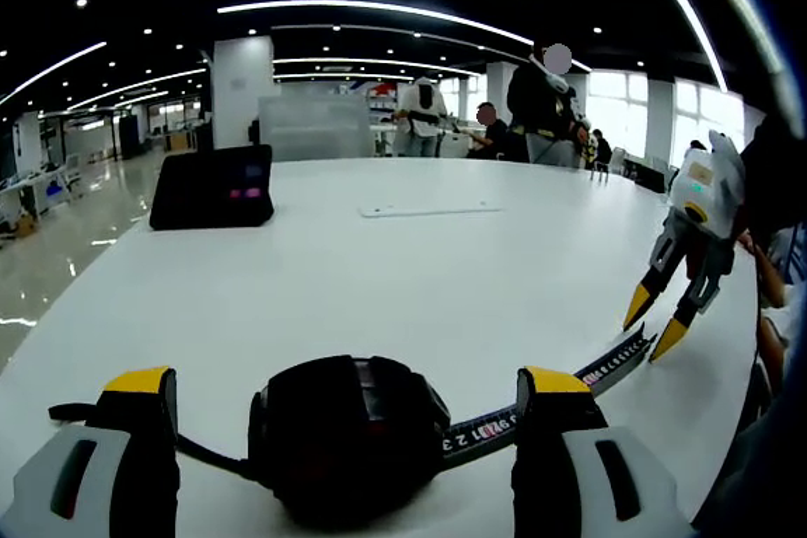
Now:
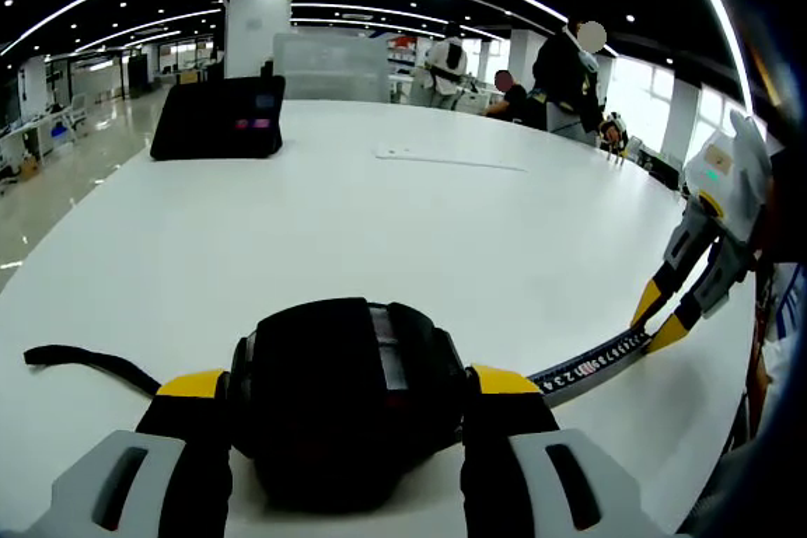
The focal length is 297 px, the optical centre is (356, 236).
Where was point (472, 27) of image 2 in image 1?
[449, 66]
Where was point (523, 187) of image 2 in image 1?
[506, 226]
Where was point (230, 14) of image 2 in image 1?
[215, 74]
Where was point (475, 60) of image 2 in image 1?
[454, 99]
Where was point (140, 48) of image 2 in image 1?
[130, 108]
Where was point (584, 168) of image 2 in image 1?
[568, 194]
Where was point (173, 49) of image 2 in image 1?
[161, 110]
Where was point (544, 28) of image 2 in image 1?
[517, 57]
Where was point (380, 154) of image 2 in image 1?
[366, 213]
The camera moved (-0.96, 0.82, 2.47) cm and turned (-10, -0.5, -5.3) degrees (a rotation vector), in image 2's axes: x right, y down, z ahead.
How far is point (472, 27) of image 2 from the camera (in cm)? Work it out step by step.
In image 1: (449, 66)
Lens distortion: too large to triangulate
Depth by eye ≈ 500.3 cm
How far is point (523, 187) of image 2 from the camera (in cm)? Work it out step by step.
In image 1: (506, 226)
Lens distortion: too large to triangulate
Depth by eye ≈ 43.8 cm
